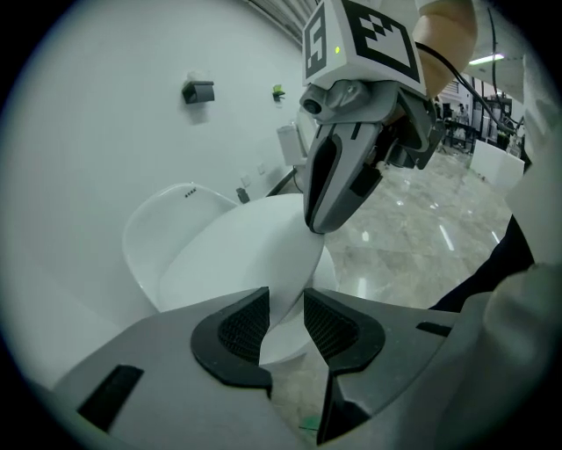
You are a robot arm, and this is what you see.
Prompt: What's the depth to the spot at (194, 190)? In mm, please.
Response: Looks like 409 mm.

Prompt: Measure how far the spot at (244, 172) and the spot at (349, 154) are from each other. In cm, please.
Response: Straight line: 108 cm.

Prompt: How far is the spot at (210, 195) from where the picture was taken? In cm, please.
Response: Around 45 cm.

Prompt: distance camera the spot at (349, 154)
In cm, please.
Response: 9 cm or so.

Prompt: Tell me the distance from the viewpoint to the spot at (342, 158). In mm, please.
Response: I'd say 95 mm.

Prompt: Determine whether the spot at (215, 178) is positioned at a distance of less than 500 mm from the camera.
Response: No.

